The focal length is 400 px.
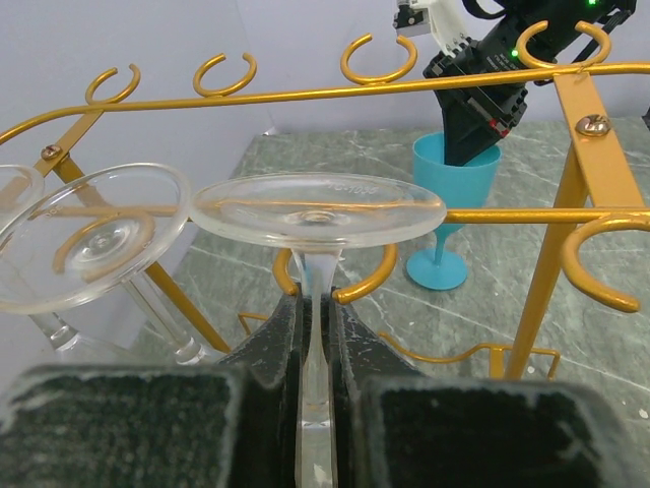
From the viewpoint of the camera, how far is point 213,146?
2.283ft

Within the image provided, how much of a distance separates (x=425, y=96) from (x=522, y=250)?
38.8 centimetres

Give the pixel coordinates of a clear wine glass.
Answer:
[318,211]

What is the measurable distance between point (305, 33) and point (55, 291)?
28.74 inches

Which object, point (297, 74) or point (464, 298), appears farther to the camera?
point (297, 74)

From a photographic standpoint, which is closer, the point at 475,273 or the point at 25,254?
the point at 25,254

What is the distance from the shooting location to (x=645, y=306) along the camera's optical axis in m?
0.426

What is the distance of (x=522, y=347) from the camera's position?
22.8 cm

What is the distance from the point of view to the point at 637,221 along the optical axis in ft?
0.327

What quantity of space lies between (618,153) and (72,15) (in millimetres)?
514

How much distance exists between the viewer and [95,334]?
18.55 inches

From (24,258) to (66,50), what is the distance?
394 millimetres

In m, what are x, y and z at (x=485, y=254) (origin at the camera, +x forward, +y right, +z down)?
(0.517, 0.211, 0.011)

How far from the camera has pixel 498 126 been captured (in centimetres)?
37.1

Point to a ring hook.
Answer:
(368, 287)

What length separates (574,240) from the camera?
9.8 centimetres

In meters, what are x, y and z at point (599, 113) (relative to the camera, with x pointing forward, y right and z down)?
(0.131, 0.092, -0.044)

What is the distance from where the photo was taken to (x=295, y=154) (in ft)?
2.547
